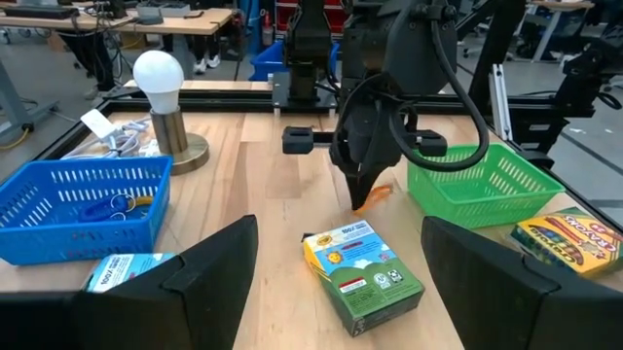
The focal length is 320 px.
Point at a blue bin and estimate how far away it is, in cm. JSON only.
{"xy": [49, 192], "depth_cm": 35.3}
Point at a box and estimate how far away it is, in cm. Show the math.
Position in the image: (373, 288)
Endpoints: (338, 228), (390, 318)
Apparent size = √((390 − 338)² + (318 − 228)²) = 104 px
True size ≈ 9.5 cm
Distance = focal length × true size / apparent size = 320 × 9.5 / 104 = 29.2 cm
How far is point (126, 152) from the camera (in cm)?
45.3
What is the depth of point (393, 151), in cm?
29.2
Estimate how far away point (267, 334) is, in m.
0.258
